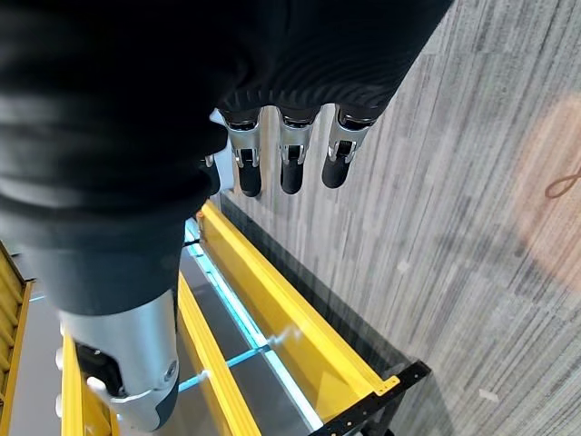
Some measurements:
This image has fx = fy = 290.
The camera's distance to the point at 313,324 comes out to 0.854 metres.
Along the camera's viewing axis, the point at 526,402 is 0.570 metres out.
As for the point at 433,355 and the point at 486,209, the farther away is the point at 433,355.
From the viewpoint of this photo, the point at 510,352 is 0.571 metres away.
